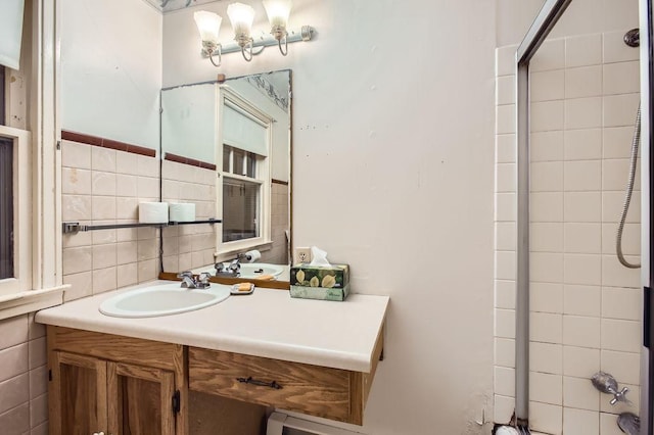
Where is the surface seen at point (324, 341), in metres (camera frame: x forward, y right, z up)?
(0.83, -0.01, -0.35)

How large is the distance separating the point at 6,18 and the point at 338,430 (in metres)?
1.96

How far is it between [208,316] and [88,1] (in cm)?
139

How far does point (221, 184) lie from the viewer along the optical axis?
1.47 meters

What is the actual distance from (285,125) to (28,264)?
1095 mm

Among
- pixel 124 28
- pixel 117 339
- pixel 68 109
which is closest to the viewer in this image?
pixel 117 339

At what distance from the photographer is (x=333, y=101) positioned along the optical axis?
133cm

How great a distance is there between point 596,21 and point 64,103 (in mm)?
1997

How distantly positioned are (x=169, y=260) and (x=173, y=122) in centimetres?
73

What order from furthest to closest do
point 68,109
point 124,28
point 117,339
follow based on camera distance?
point 124,28
point 68,109
point 117,339

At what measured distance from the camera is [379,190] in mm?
1285

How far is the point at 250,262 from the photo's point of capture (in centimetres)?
144

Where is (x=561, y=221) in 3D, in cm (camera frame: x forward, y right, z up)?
(110, 87, -1)

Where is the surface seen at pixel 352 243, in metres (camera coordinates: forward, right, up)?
(1.32, 0.11, -0.12)

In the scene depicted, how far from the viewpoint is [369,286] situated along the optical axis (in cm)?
130

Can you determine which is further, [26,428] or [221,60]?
[221,60]

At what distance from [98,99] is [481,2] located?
1632mm

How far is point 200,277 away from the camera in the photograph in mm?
1393

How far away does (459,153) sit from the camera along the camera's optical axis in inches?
47.2

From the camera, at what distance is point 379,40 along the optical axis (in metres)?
1.27

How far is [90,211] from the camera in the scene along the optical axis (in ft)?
3.98

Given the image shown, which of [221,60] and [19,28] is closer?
[19,28]

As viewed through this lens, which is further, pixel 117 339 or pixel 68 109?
pixel 68 109
